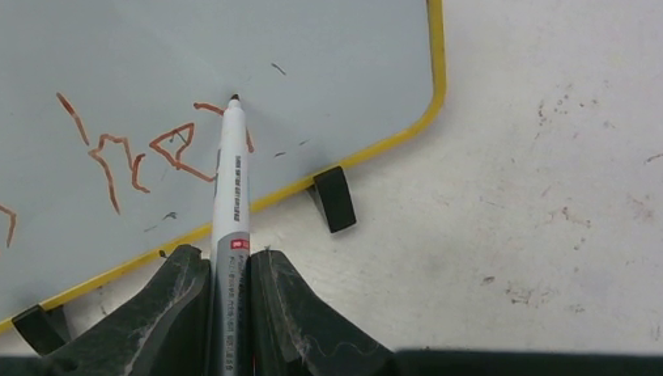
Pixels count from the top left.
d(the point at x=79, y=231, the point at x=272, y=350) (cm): 16.5
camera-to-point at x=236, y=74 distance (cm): 20.4
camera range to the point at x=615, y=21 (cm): 30.8
